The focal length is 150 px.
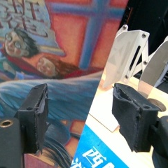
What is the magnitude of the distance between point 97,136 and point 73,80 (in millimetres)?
155

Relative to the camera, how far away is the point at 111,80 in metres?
0.383

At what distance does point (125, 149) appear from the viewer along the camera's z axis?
0.879ft

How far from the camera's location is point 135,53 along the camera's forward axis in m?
0.377

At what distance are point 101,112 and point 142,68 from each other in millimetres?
140

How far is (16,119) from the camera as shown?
63 millimetres

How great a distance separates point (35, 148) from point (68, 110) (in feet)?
0.158

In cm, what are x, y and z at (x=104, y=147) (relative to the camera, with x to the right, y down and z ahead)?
(2.8, 8.9, 21.7)

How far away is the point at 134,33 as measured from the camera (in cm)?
34.1

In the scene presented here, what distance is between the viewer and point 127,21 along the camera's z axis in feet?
6.485

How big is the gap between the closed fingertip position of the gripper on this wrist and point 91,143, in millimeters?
134

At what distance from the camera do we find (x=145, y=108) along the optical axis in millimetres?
75

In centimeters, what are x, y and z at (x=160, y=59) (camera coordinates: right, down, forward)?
(12.1, -4.0, 25.6)

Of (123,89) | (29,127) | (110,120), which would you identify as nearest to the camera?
(29,127)

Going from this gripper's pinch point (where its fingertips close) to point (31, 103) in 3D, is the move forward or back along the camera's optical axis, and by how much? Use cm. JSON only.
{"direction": "back", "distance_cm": 4.2}

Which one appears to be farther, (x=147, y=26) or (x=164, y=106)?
(x=147, y=26)

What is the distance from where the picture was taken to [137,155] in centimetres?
26.5

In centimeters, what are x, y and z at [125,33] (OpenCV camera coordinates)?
(8.7, -10.5, 33.1)

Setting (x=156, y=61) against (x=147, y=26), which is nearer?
(x=156, y=61)

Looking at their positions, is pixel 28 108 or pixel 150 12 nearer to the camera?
pixel 28 108

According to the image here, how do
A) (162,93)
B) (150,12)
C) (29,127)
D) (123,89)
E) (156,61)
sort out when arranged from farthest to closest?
(150,12) > (162,93) > (156,61) > (123,89) > (29,127)

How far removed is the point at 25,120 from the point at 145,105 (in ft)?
0.187

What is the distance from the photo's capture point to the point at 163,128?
0.064 m

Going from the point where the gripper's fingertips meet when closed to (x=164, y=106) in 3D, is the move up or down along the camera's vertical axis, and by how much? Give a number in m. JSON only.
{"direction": "down", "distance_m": 0.049}

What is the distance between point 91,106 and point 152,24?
1.509 m

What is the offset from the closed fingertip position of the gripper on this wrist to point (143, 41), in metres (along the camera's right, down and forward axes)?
(0.131, -0.099, 0.234)

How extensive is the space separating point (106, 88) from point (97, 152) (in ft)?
0.723
